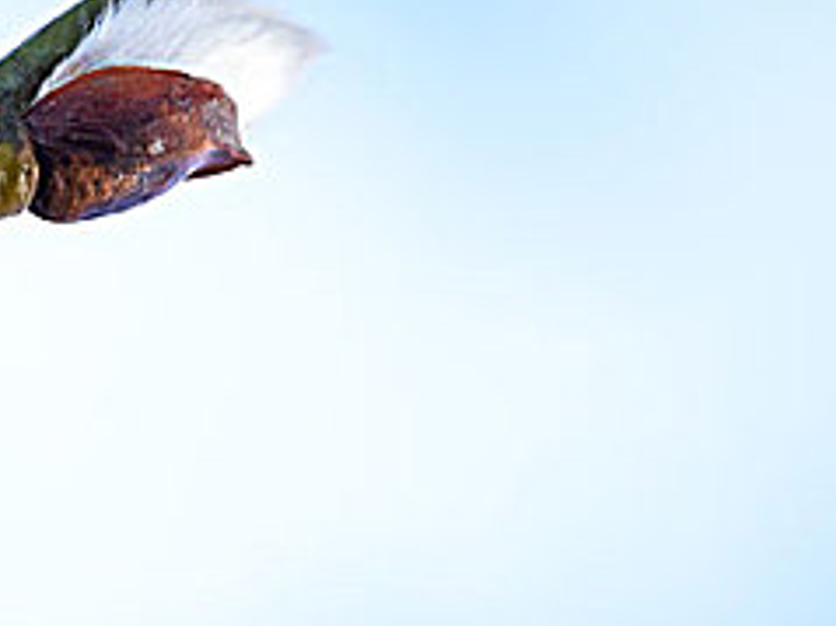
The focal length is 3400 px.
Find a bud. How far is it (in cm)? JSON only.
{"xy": [159, 99], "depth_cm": 12.8}
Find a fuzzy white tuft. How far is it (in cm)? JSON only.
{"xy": [197, 43], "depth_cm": 13.2}
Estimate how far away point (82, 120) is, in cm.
12.7
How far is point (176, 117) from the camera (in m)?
0.129
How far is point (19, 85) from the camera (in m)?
0.129
